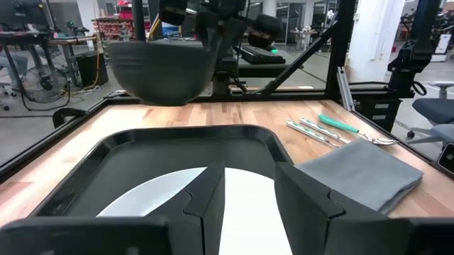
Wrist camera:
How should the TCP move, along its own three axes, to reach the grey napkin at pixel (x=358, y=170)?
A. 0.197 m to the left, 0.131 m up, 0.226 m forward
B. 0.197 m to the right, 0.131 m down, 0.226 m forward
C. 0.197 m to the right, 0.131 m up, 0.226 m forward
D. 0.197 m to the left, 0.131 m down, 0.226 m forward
B. 0.197 m to the right, 0.131 m down, 0.226 m forward
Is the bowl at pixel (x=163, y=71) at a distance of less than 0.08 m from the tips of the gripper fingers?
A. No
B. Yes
A. No
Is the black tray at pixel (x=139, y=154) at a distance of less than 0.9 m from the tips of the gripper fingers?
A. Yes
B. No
A. Yes
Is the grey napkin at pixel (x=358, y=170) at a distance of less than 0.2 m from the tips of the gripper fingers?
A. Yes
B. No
B. No
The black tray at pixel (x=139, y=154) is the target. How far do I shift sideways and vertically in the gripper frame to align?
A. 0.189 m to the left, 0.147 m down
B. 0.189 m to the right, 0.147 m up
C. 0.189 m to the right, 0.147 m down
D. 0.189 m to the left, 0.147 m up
A. 0.189 m to the left, 0.147 m down
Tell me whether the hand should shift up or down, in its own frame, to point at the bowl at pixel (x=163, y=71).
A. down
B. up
B. up
